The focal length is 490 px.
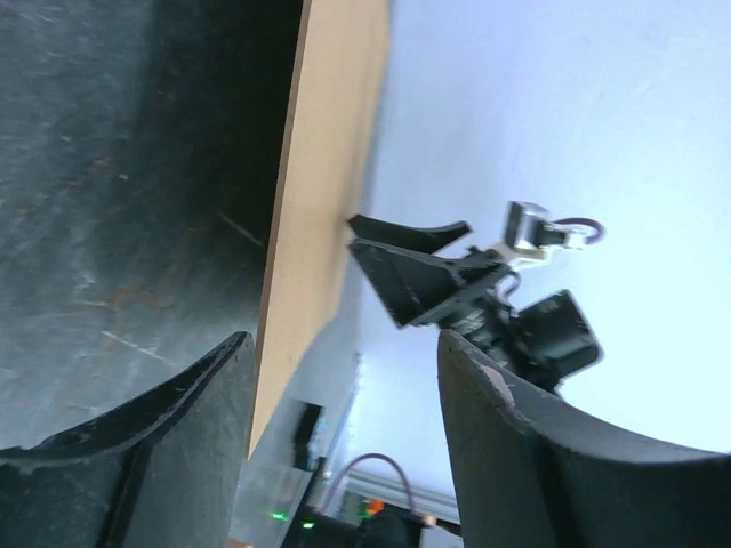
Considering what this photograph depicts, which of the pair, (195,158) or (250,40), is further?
(250,40)

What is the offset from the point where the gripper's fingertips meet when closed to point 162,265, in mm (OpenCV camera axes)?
(-79, -23, 55)

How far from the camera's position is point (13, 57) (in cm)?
12.0

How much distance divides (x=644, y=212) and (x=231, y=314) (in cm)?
55.3

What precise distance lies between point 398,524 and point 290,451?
17.2 centimetres

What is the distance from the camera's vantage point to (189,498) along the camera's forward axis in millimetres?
82

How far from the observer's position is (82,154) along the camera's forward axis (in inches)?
5.87

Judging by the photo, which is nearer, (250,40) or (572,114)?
(250,40)

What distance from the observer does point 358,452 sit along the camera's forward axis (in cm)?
92.7

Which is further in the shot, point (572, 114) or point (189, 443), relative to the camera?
point (572, 114)

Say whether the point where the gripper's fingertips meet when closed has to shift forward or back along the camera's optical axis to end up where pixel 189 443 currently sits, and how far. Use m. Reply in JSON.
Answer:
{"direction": "back", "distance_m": 0.067}

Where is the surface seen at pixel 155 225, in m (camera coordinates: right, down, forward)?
(-0.084, -0.019, 0.194)

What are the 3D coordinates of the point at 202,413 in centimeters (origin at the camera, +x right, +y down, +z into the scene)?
(-3.0, 2.6, 9.0)

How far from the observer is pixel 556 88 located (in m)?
0.581

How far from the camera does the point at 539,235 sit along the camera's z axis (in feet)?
1.405

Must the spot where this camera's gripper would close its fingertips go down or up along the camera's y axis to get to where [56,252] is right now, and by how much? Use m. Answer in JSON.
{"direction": "up", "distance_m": 0.026}

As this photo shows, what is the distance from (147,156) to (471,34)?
0.501 metres

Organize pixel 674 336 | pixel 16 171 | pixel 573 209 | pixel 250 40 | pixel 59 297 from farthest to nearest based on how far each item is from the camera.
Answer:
pixel 674 336
pixel 573 209
pixel 250 40
pixel 59 297
pixel 16 171

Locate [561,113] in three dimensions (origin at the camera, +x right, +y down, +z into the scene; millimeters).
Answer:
(232, -190, 592)

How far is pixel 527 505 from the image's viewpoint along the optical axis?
70 millimetres

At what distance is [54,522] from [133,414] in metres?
0.033

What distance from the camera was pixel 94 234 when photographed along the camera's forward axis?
161mm

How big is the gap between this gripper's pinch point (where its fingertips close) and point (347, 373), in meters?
0.612

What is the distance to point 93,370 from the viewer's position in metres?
0.174

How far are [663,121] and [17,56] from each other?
2.080 ft

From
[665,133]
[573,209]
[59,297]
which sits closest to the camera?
[59,297]

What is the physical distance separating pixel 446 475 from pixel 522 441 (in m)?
0.901
